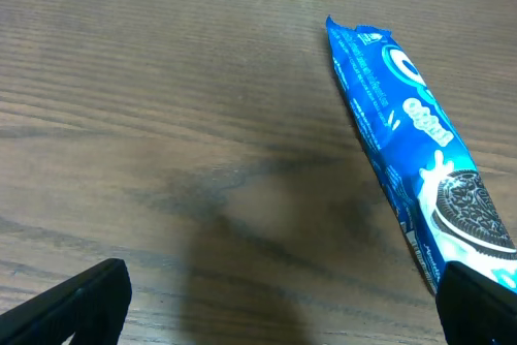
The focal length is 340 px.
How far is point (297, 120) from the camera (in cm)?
21.7
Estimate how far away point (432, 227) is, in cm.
16.0
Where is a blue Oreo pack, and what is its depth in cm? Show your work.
Position in the image: (426, 170)
Opposite edges: (379, 180), (461, 141)
Size in pixels = √((461 - 379)² + (180 - 141)²) = 91 px
Physical size ≈ 4.8 cm
Distance = focal length · physical size / size in pixels = 340 · 4.8 / 91 = 17.9 cm
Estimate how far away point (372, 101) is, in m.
0.188
